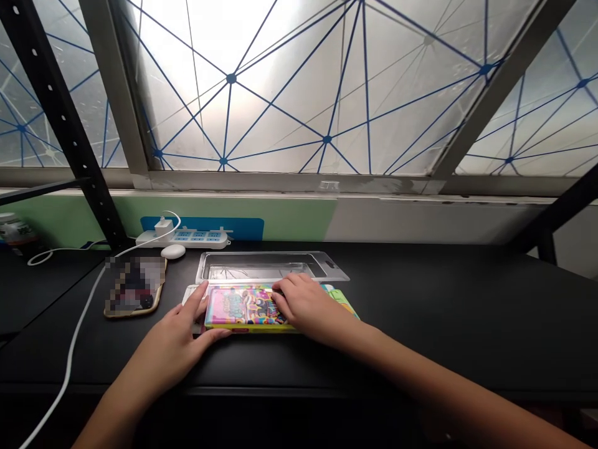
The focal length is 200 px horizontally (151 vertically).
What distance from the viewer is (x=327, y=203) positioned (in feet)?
1.876

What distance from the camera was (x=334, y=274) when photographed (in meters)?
0.424

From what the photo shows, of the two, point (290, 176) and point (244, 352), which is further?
point (290, 176)

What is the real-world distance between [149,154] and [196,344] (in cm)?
54.8

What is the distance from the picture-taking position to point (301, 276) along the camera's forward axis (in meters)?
0.346

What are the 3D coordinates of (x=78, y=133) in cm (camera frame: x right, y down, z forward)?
(-42.2, -24.1, 27.3)

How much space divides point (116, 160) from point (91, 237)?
32.0cm

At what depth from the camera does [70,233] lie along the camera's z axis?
41.4cm

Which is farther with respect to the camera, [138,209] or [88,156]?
[138,209]

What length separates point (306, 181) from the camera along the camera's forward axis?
585 millimetres

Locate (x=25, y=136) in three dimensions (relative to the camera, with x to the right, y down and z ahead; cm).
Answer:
(-69.4, -30.8, 32.0)

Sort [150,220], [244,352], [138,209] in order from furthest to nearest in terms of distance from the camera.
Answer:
[150,220], [138,209], [244,352]

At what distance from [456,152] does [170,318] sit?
0.808 meters

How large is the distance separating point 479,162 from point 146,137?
95.0cm

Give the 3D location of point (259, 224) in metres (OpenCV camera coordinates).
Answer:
(-0.110, 0.000, 0.555)

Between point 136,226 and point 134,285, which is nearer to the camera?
point 136,226

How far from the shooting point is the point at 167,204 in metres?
0.449

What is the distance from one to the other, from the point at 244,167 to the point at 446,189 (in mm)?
593

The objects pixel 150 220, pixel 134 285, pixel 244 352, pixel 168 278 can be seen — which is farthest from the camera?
pixel 134 285

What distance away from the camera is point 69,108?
0.249 m

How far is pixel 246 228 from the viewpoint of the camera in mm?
553

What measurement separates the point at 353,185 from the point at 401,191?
0.460ft

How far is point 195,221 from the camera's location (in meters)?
0.499
